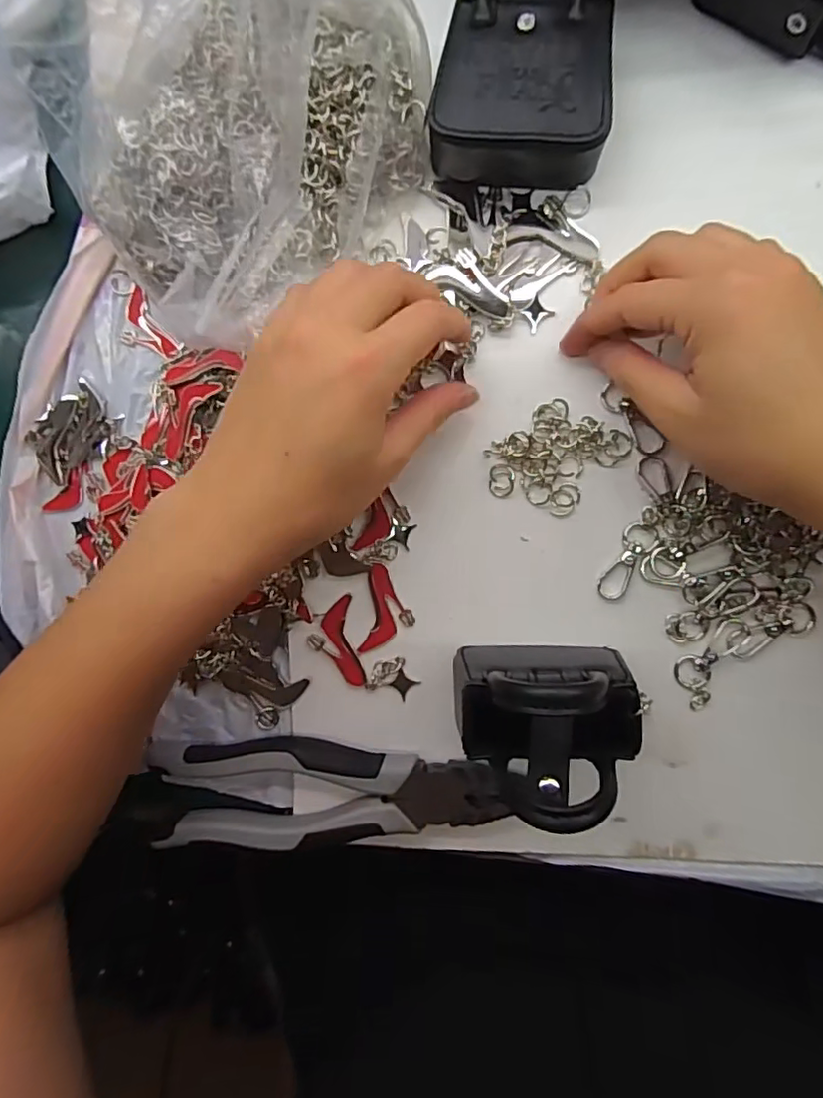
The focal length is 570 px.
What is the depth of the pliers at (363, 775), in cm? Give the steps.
Opposite edges: (165, 782), (494, 770)
Actual size across the line of sight ≈ 16.6 cm
Size in pixels = √((494 - 165)² + (782 - 770)²) = 329 px
Distance from the camera = focal length · actual size / size in pixels = 570 · 16.6 / 329 = 28.8 cm
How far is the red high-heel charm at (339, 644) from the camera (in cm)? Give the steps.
Opposite edges: (345, 594), (362, 688)
Actual size across the line of sight ≈ 4.9 cm
Size in pixels = √((362 - 345)² + (688 - 594)²) = 96 px
Distance from the camera = focal length · actual size / size in pixels = 570 · 4.9 / 96 = 29.1 cm
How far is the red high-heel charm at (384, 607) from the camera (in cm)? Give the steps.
Opposite edges: (377, 563), (365, 654)
Actual size across the line of sight ≈ 4.6 cm
Size in pixels = √((377 - 365)² + (654 - 563)²) = 92 px
Distance from the camera = focal length · actual size / size in pixels = 570 · 4.6 / 92 = 28.5 cm
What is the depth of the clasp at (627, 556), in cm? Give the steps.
Opposite edges: (657, 511), (601, 598)
Actual size across the line of sight ≈ 4.9 cm
Size in pixels = √((657 - 601)² + (598 - 511)²) = 103 px
Distance from the camera = focal length · actual size / size in pixels = 570 · 4.9 / 103 = 27.1 cm
